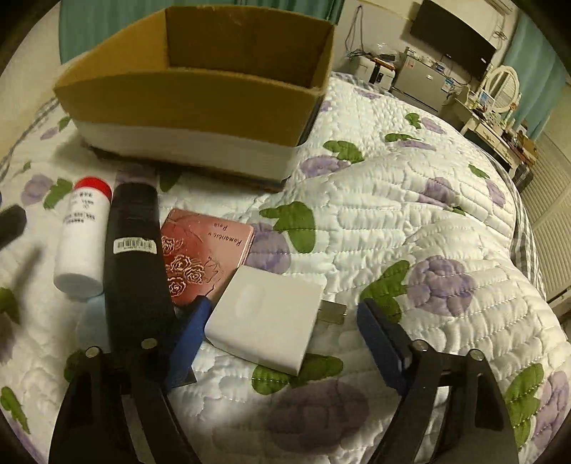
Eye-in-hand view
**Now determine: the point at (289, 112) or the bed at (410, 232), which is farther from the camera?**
Of the two, the point at (289, 112) and the bed at (410, 232), the farther is the bed at (410, 232).

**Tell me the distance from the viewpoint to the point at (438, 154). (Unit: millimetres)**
From the lens, the point at (438, 154) is about 181 mm away.

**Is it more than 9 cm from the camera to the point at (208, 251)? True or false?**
true

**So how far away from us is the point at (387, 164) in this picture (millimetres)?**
The point at (387, 164) appears at a camera distance of 165 mm.

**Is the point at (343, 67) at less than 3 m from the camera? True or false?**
true

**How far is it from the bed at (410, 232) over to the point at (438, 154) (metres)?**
The straight-line distance between the bed at (410, 232) and the point at (438, 154) is 0.115 m.

